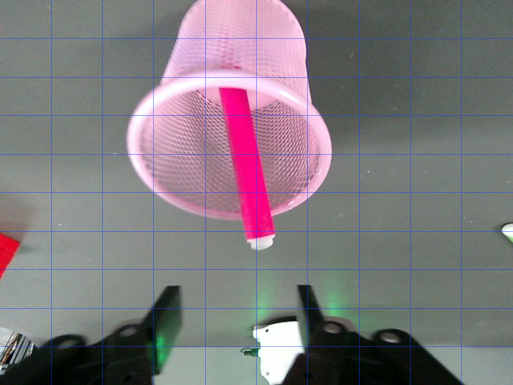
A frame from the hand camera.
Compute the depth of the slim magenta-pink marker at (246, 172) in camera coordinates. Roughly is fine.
From where the picture was taken, the slim magenta-pink marker at (246, 172) is about 15 cm away.
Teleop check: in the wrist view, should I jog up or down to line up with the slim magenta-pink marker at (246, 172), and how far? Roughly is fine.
According to the wrist camera, the slim magenta-pink marker at (246, 172) sits relative to the claw's center line at 7 cm up.
